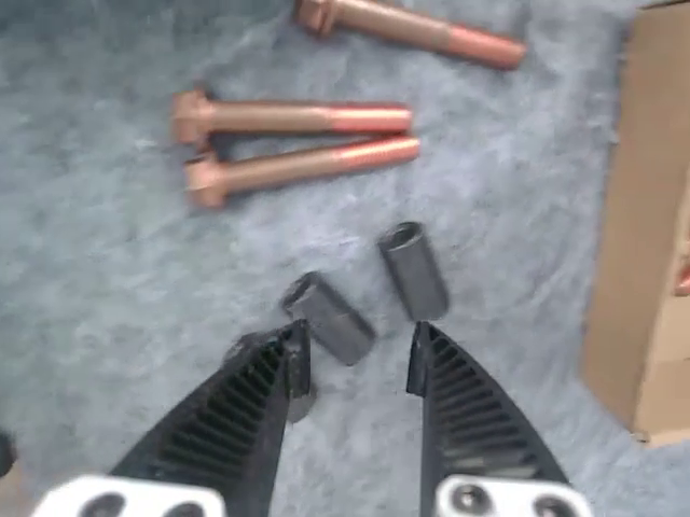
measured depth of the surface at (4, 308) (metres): 0.16
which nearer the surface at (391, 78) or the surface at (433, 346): surface at (433, 346)
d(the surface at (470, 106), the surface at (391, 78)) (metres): 0.03
